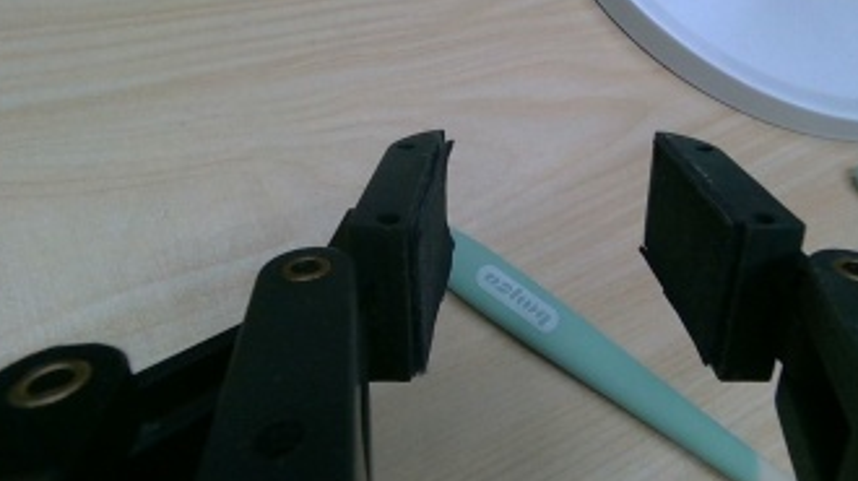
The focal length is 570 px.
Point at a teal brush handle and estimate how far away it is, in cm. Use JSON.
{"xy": [497, 289], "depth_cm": 14.6}
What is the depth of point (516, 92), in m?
0.190
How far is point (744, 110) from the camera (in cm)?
20.9
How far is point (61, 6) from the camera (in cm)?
16.6
